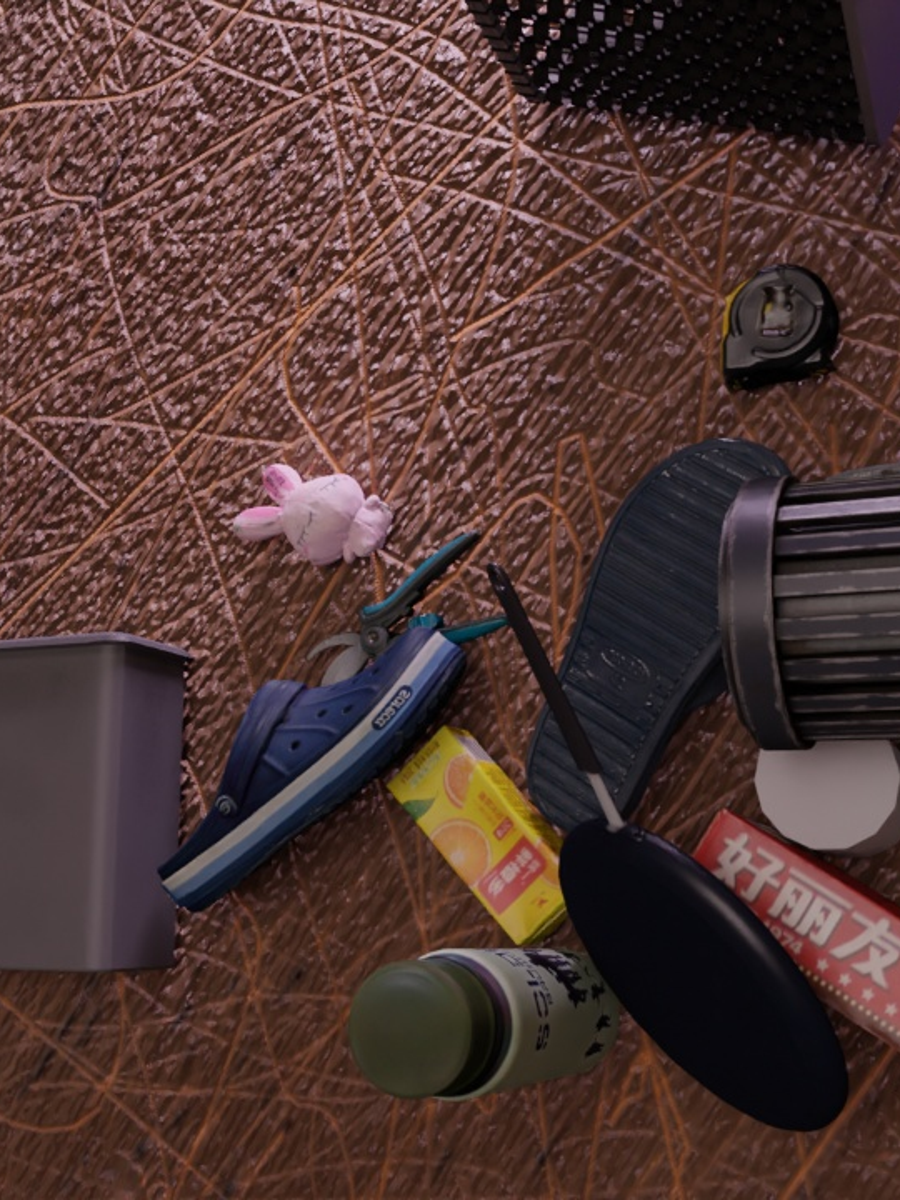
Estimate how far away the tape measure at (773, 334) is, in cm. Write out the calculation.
Opposite edges: (779, 264), (779, 384)
Actual size across the view: about 7.4 cm
Size in the image = 384 - 264 = 120 px
Focal length: about 1530 px
Distance from the camera = focal length * actual size / size in the image = 1530 * 7.4 / 120 = 94.3 cm
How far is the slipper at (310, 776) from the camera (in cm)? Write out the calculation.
Opposite edges: (160, 874), (460, 644)
Actual size across the view: about 24.1 cm
Size in the image = sqrt((460 - 160)^2 + (874 - 644)^2) = 378 px
Distance from the camera = focal length * actual size / size in the image = 1530 * 24.1 / 378 = 97.5 cm
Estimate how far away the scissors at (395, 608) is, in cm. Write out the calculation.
Opposite edges: (327, 665), (480, 539)
Actual size across the view: about 13.1 cm
Size in the image = sqrt((480 - 327)^2 + (665 - 539)^2) = 198 px
Distance from the camera = focal length * actual size / size in the image = 1530 * 13.1 / 198 = 101.2 cm
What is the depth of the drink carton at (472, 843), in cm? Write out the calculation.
Opposite edges: (417, 749), (561, 924)
Actual size across the view: about 14.0 cm
Size in the image = sqrt((561 - 417)^2 + (924 - 749)^2) = 227 px
Distance from the camera = focal length * actual size / size in the image = 1530 * 14.0 / 227 = 94.4 cm
